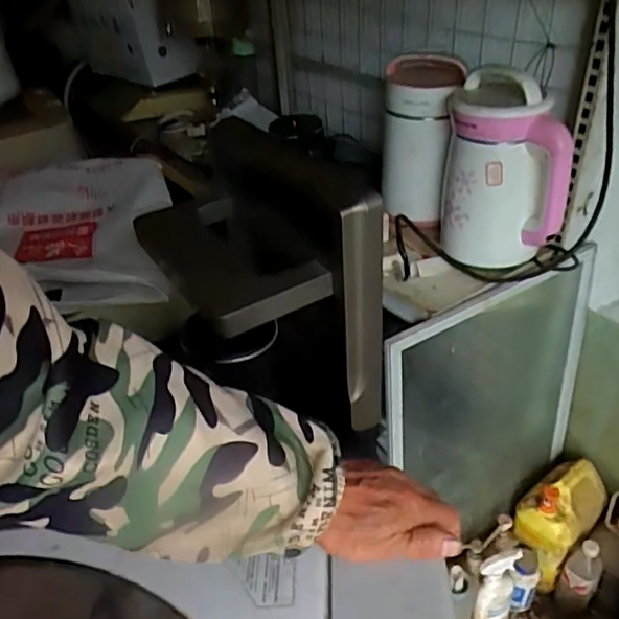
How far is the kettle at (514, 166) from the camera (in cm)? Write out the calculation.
Edge pixels: (514, 68), (501, 269)
Actual size ≈ 31.2 cm
Size in pixels = √((514 − 501)² + (269 − 68)²) = 201 px
Focal length ≈ 590 px
Distance from the camera = focal length × actual size ÷ size in pixels = 590 × 31.2 ÷ 201 = 91.6 cm
